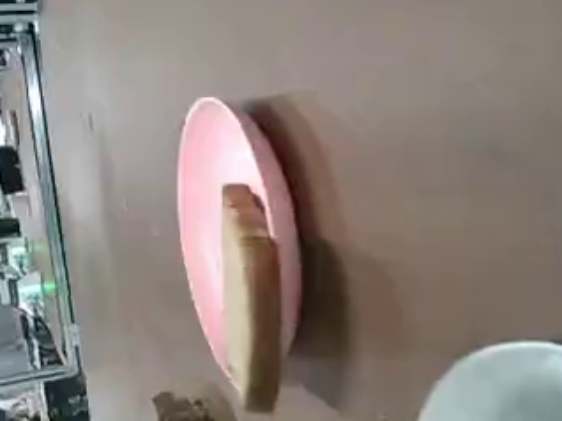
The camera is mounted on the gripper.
whether the spot at (446, 331) is farther from the viewer than the spot at (311, 46)
Options: Yes | No
No
whether the spot at (493, 398) is farther from the viewer than the spot at (384, 174)
Options: Yes | No
No
whether the spot at (244, 225) is farther from the viewer than the spot at (129, 252)
Options: Yes | No
No
Measure the spot at (387, 262) to the spot at (446, 331), straight line.
Options: 9.1 centimeters | 2.6 centimeters | 4.9 centimeters | 17.0 centimeters
4.9 centimeters
